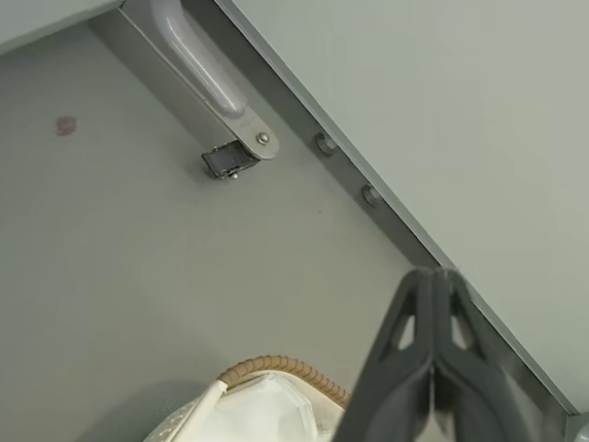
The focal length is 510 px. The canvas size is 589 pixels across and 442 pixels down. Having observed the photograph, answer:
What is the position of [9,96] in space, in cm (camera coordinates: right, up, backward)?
(-25.8, 11.5, -54.4)

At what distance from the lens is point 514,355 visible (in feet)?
2.695

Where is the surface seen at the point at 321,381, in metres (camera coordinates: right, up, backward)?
(0.024, -0.135, -0.426)

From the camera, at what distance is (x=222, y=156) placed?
595mm

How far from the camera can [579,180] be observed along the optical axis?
568 mm

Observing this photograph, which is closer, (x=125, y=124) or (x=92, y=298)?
(x=92, y=298)

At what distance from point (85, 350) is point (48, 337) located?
0.031 m

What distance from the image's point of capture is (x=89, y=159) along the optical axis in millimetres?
563

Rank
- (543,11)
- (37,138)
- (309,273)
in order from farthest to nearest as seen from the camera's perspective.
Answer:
(309,273) → (37,138) → (543,11)

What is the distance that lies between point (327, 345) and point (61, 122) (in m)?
0.373

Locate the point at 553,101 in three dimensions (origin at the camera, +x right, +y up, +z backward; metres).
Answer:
(0.293, 0.140, -0.531)

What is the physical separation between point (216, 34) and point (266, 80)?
0.084 metres

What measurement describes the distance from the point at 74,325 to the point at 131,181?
16.2 centimetres

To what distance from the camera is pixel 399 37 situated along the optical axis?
0.580 m

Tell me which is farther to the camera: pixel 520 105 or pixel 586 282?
pixel 586 282

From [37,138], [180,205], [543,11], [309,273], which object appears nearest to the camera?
[543,11]

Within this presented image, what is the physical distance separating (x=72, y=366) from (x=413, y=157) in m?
0.447

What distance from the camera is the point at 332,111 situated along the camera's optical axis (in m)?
0.684

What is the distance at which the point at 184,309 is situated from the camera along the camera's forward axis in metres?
0.553

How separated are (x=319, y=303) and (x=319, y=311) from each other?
0.037 ft

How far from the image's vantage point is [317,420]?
45.2 cm

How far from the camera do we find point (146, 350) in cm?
51.3

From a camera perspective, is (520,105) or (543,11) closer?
(543,11)
